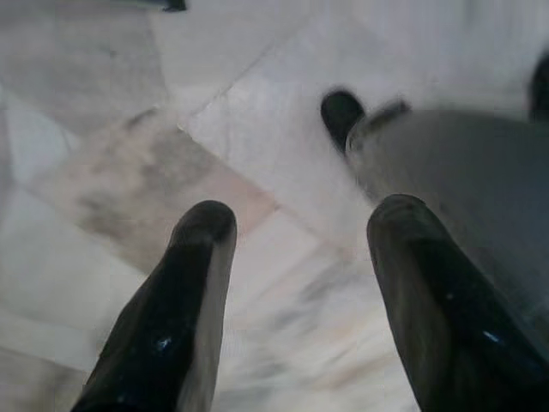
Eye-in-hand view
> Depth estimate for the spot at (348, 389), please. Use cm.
75.6
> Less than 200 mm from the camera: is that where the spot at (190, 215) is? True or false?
true
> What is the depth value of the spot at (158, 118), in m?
0.573
